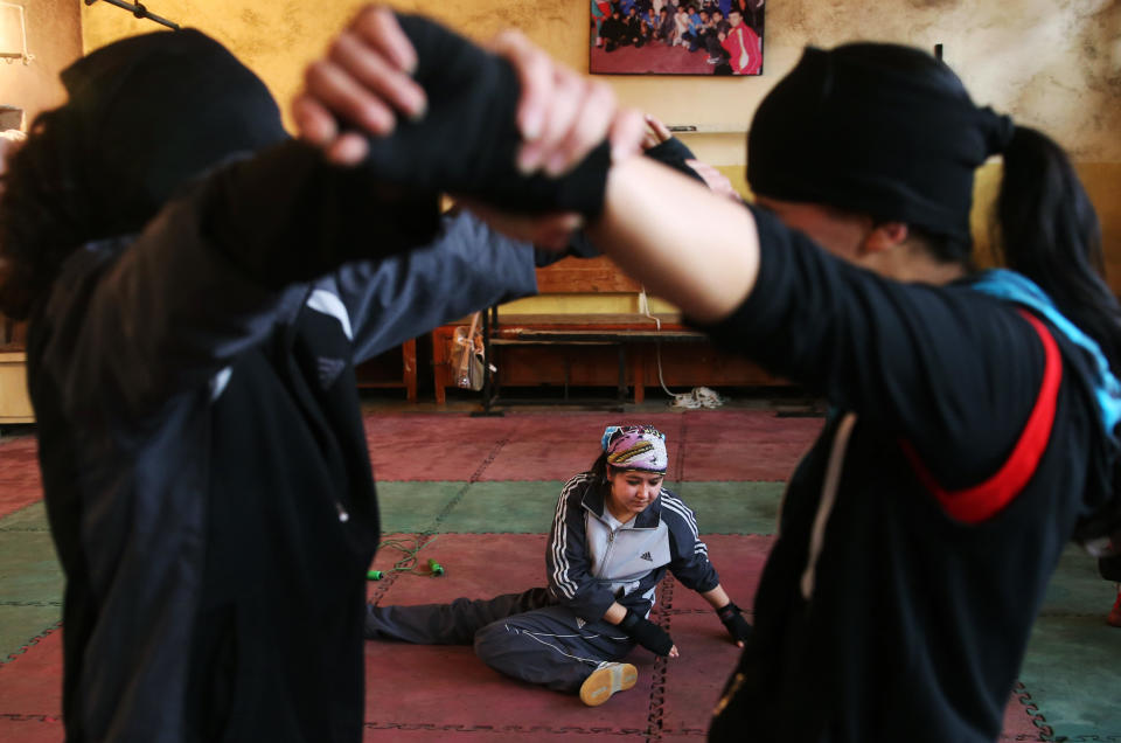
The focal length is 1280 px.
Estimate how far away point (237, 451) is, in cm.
196.0
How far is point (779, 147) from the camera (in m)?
1.87
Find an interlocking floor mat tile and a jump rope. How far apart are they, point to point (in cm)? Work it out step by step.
Interlocking floor mat tile: at (485, 694), depth: about 340.9 cm
Jump rope: at (408, 559), depth: about 431.6 cm
Difference in the image plane: about 38.7 cm
Depth difference = 431.6 - 340.9 = 90.7 cm
Straight-line distance = sqrt(difference in the image plane^2 + depth difference^2) = sqrt(38.7^2 + 90.7^2) = 98.6 cm
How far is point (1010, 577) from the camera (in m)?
1.81
